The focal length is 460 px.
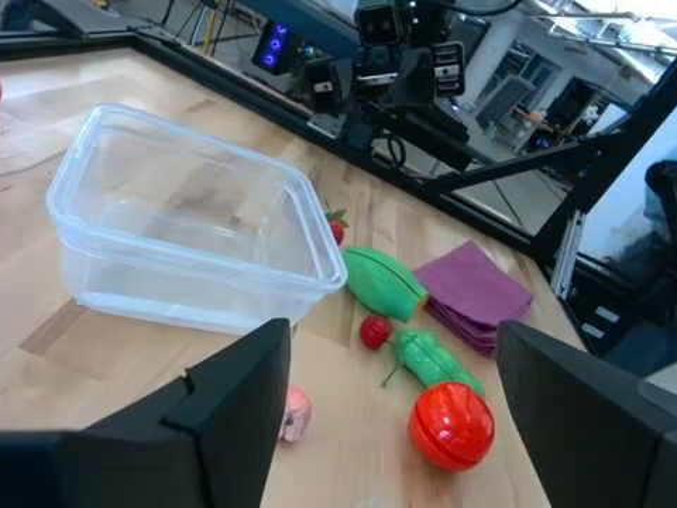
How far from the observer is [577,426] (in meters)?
0.073

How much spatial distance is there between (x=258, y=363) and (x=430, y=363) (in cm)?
29.3

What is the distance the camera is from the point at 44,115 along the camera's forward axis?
44.5 cm

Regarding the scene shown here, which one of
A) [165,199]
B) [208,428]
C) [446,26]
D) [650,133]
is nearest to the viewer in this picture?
[208,428]

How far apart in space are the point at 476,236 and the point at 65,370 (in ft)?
2.095

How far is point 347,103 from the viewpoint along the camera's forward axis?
1.964 feet

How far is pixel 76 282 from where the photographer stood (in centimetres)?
26.8

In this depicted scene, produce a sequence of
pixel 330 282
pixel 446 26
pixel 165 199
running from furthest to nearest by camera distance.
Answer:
1. pixel 446 26
2. pixel 165 199
3. pixel 330 282

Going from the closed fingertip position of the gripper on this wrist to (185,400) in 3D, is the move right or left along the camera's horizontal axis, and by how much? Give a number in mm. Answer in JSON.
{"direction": "left", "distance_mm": 36}

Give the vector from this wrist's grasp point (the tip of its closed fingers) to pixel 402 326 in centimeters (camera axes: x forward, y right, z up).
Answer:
(31.4, 4.6, -4.7)

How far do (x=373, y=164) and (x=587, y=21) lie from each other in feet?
10.286

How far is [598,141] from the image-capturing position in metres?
0.719

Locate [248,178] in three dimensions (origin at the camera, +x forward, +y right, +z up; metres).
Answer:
(0.401, -0.078, 0.065)

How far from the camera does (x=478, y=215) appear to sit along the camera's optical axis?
771mm

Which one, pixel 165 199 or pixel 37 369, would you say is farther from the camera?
pixel 165 199

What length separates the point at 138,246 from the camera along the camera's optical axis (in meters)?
0.252

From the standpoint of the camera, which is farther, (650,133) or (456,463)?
(650,133)

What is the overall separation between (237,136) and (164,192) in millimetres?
272

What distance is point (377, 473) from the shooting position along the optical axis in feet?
0.898

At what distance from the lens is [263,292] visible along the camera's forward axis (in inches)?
11.41

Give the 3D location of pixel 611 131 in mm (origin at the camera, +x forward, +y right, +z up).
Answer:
(704, 431, 193)

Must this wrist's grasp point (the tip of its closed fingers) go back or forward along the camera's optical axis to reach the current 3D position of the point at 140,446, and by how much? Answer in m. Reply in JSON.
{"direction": "back", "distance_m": 0.063}

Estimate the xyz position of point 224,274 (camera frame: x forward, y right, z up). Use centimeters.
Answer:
(27.4, -6.7, -1.2)

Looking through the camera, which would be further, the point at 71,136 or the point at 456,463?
the point at 71,136

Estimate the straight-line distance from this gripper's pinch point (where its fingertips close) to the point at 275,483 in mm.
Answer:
171

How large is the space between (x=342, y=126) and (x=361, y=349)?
519 mm

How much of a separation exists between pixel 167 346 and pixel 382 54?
413 mm
